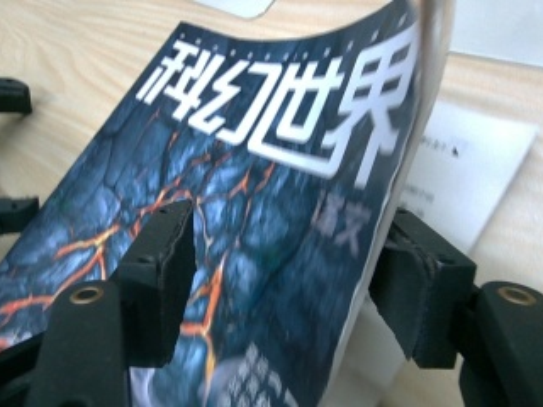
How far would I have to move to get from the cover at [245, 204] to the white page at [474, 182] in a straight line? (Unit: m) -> 0.088 m
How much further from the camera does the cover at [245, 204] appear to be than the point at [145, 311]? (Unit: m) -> 0.086 m
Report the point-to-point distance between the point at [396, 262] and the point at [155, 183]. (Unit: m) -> 0.129 m
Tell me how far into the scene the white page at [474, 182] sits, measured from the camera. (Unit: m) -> 0.139 m
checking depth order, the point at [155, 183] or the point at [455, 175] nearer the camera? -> The point at [455, 175]
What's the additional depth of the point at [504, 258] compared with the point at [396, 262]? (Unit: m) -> 0.044 m
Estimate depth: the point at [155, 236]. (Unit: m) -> 0.083 m
